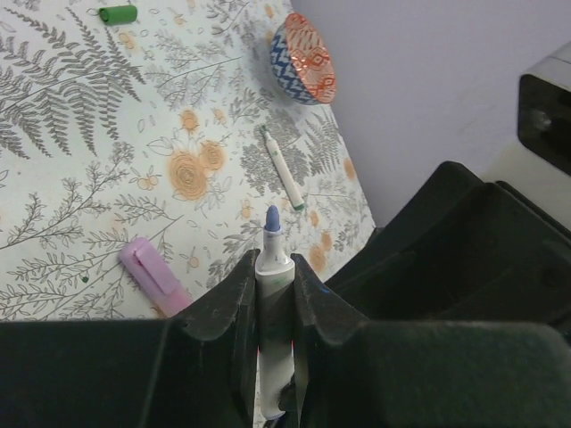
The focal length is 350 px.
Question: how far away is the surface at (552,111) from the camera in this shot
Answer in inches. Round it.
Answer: 5

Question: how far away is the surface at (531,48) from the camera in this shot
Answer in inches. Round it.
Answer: 19

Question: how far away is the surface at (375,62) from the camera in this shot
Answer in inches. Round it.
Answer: 23

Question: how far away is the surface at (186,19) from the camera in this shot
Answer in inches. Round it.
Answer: 14

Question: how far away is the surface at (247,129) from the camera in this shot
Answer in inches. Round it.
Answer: 16

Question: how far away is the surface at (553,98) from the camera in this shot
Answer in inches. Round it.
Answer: 5

